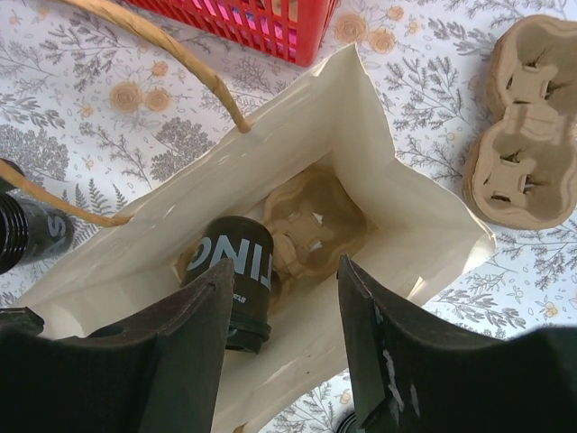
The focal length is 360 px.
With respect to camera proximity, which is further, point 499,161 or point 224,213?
point 499,161

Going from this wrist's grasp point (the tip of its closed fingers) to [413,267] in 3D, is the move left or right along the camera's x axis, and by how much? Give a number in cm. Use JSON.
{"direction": "right", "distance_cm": 7.1}

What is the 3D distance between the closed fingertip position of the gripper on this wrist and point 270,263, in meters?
0.168

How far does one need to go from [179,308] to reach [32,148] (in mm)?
475

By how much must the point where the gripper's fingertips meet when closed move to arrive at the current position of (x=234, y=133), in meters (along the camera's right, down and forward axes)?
(-0.024, -0.060, 0.016)

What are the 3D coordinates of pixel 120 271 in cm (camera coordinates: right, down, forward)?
(-11.5, 3.5, 24.1)

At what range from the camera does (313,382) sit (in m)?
0.171

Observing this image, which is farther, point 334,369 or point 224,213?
point 224,213

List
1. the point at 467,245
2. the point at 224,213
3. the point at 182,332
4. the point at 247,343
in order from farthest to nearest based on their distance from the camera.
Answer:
the point at 224,213 > the point at 247,343 > the point at 467,245 > the point at 182,332

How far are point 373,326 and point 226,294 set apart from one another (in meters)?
0.062

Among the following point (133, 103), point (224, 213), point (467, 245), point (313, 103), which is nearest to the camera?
point (467, 245)

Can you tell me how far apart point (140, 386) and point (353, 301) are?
0.236 feet

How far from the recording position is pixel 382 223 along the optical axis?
34.9 cm

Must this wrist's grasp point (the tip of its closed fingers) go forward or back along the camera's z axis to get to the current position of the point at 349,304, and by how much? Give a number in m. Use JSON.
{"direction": "back", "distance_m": 0.028}

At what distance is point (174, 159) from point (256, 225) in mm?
183

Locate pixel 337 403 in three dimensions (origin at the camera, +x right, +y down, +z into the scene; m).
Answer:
(0.058, 0.219, 0.421)

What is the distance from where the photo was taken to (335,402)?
1.383 ft

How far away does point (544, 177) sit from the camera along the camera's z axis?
1.225ft

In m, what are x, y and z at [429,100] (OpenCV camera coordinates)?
(0.168, -0.143, 0.421)

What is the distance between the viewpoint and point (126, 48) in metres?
0.439

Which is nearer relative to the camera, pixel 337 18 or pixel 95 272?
pixel 95 272

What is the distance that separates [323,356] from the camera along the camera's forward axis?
187 mm

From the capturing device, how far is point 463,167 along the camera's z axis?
1.371ft

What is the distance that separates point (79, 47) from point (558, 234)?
0.628 meters

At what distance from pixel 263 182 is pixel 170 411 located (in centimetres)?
24.3

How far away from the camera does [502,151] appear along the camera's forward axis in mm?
383

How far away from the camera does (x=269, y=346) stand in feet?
0.889
